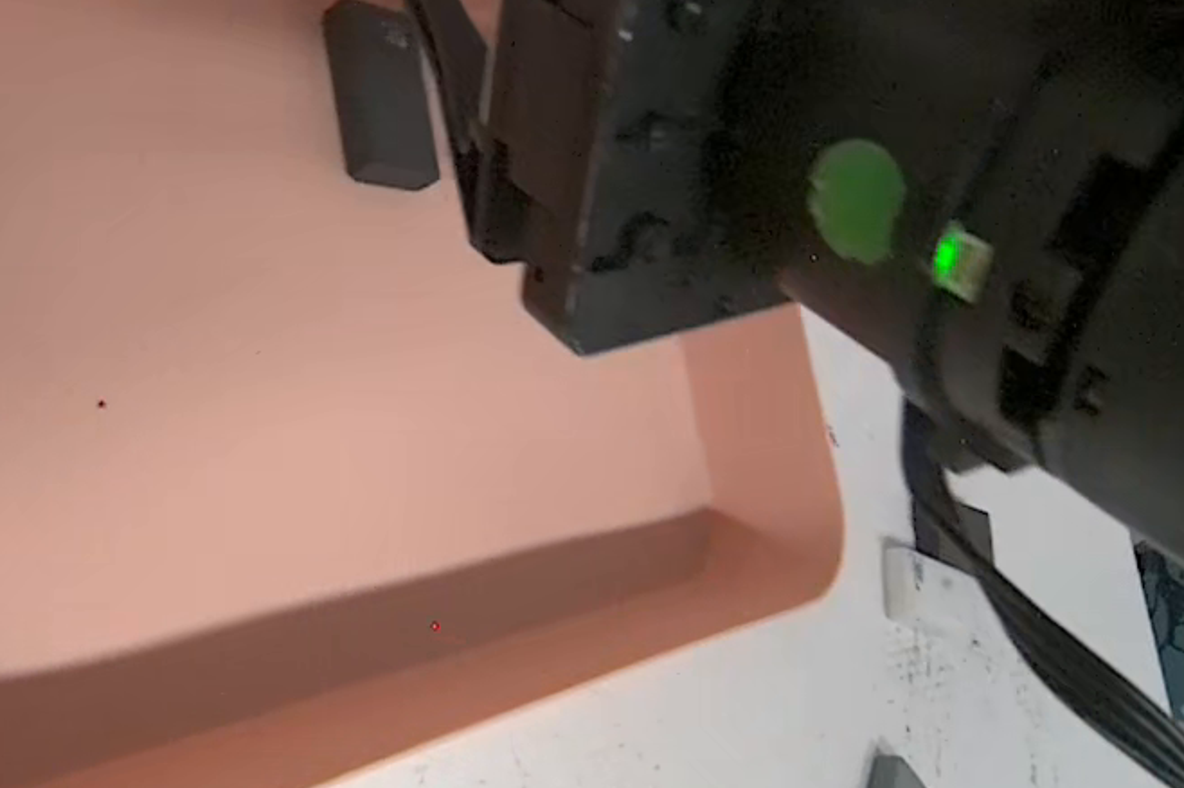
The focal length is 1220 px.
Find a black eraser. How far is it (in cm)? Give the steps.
Pixel: (385, 94)
Endpoints: (365, 0), (396, 190)
Apparent span = √((396 − 365)² + (190 − 0)²) = 193 px
Physical span ≈ 4.8 cm
Distance = focal length × physical span / apparent span = 1220 × 4.8 / 193 = 30.3 cm
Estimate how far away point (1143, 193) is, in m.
0.131
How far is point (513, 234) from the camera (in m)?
0.196
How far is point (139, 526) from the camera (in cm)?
25.1
